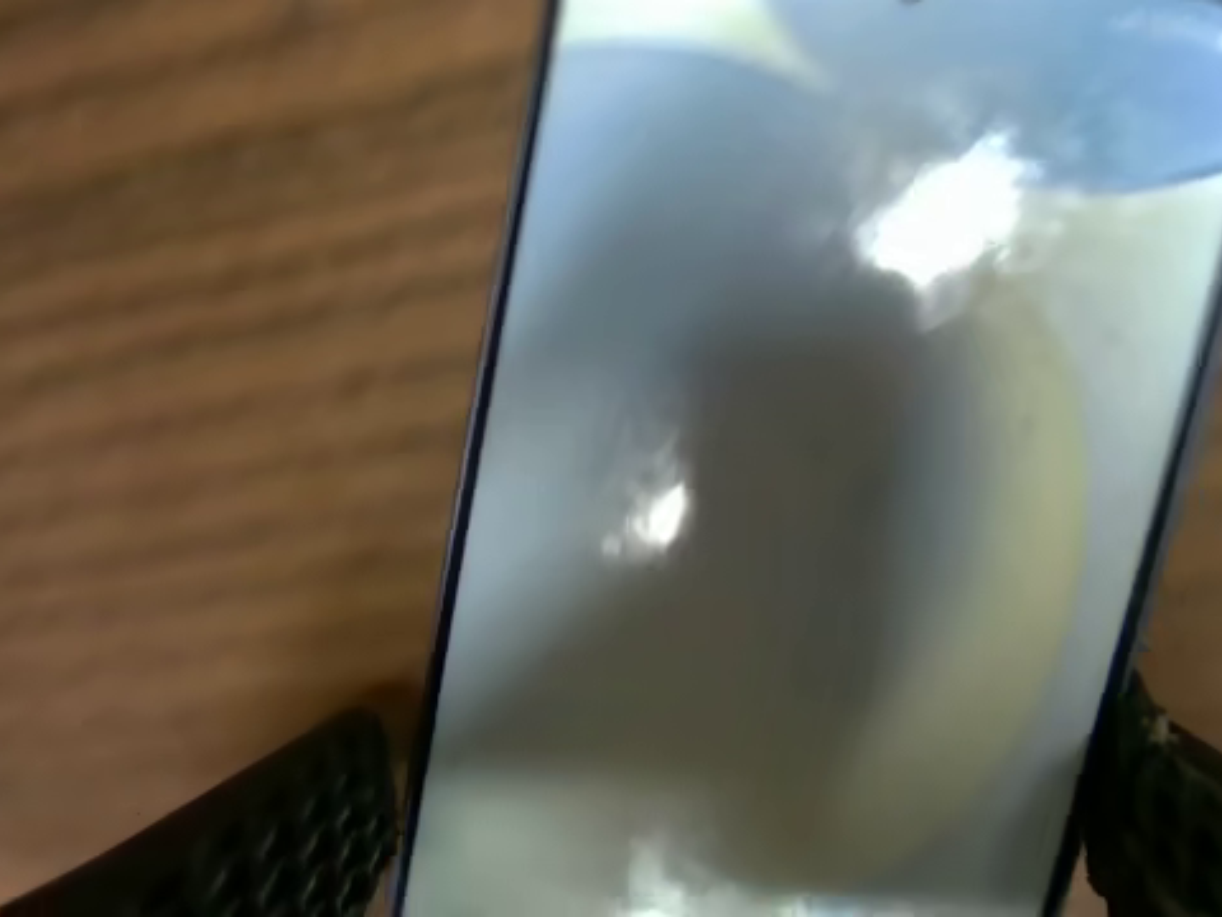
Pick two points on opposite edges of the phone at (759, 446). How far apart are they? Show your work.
Physical size: about 7.7 cm
Endpoints: (480, 397), (1167, 518)
Size in the image = sqrt((1167 - 480)^2 + (518 - 397)^2) = 698 px
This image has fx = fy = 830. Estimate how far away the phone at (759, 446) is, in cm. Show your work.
Depth = focal length * physical size / size in the image = 830 * 7.7 / 698 = 9.2 cm
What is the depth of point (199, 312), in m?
0.10
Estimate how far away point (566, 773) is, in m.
0.09
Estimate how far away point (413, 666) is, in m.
0.10
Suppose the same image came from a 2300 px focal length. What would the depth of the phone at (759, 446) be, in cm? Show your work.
Depth = focal length * physical size / size in the image = 2300 * 7.7 / 698 = 25.4 cm
